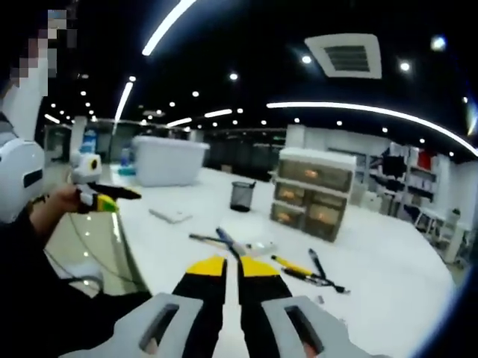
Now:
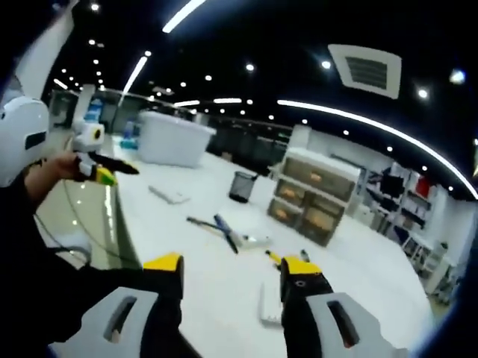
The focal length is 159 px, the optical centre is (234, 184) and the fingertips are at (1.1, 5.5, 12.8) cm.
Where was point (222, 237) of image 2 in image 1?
[226, 249]
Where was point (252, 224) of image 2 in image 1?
[254, 231]
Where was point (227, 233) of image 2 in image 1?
[230, 245]
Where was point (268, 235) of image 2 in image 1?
[272, 240]
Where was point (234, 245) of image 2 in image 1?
[238, 255]
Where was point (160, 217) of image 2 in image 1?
[162, 238]
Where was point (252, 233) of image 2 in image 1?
[255, 241]
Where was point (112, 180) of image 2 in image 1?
[114, 207]
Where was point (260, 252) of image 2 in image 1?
[266, 258]
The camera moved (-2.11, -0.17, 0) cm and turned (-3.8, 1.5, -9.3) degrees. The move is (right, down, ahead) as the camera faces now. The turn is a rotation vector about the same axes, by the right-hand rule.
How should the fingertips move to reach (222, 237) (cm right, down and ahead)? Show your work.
In image 1: (226, 249)
Lens distortion: small
Without the rotation = (226, 249) rotated by (3.8, -1.5, 9.3) degrees = (213, 235)
Disparity in x = 213 − 222 = -9 px, too small to triangulate
Depth ≈ 32.2 cm
Right of the camera ≈ -2.5 cm
Down from the camera ≈ 11.1 cm
Offset = (right, down, depth) − fingertips = (-2.5, 11.1, 32.2) − (1.1, 5.5, 12.8) = (-3.6, 5.6, 19.4) cm
Between the fingers? no
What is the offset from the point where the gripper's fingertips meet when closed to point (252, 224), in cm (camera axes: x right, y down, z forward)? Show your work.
In image 1: (254, 231)
Lens distortion: small
Without the rotation = (254, 231) rotated by (3.8, -1.5, 9.3) degrees = (243, 222)
Disparity in x = 243 − 252 = -9 px, too small to triangulate
Depth ≈ 39.0 cm
Right of the camera ≈ 4.4 cm
Down from the camera ≈ 10.0 cm
Offset = (right, down, depth) − fingertips = (4.4, 10.0, 39.0) − (1.1, 5.5, 12.8) = (3.3, 4.5, 26.2) cm
Between the fingers? no
